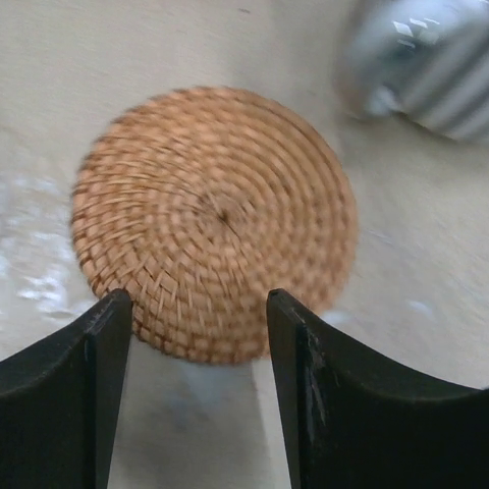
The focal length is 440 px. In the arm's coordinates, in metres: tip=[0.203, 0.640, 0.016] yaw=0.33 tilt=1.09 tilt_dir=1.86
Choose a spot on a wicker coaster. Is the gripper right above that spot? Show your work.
Wicker coaster: pixel (215, 211)
Where the gripper would land: (196, 300)
Gap right in the image ~ 0.007 m
Gap up in the image ~ 0.033 m
Image right, in the arm's axes = (cos(yaw), sin(yaw)) = (cos(0.33), sin(0.33)) = (0.946, 0.324)
Image up, in the arm's axes = (-sin(yaw), cos(yaw)) = (-0.324, 0.946)
Move = gap right * image right + gap up * image up = 0.007 * (0.946, 0.324) + 0.033 * (-0.324, 0.946) = (-0.004, 0.033) m
New position = tip + move = (0.203, 0.640) + (-0.004, 0.033) = (0.199, 0.673) m
Length of the move = sqrt((-0.004)**2 + 0.033**2) = 0.033 m
Lined up (within 0.02 m)? 0.033 >= 0.02, so no
